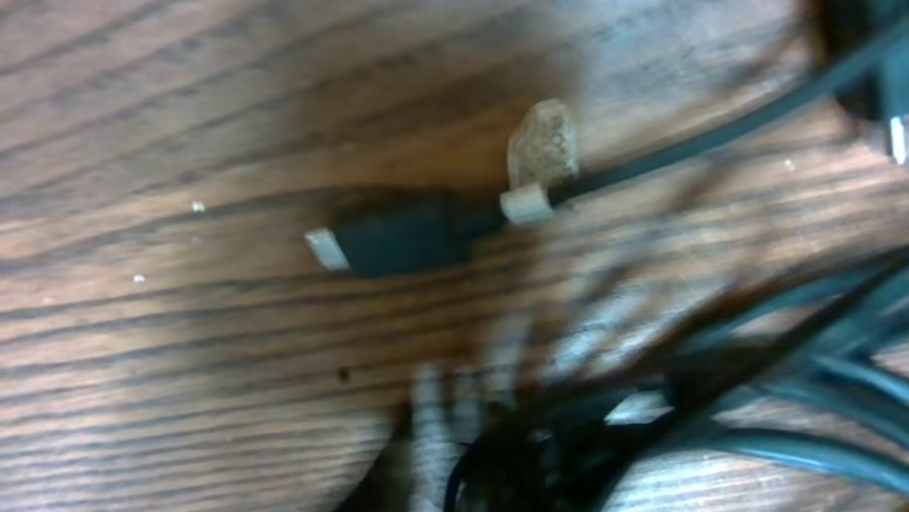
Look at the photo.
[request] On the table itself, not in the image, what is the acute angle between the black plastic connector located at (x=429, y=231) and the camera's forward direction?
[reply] Around 75°
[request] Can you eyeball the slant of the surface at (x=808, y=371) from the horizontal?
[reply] Around 5°
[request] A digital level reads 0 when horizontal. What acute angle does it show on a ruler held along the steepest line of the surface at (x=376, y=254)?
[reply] Around 10°
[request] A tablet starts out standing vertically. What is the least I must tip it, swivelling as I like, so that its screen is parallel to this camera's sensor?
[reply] Around 69°
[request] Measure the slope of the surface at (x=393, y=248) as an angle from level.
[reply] Around 10°
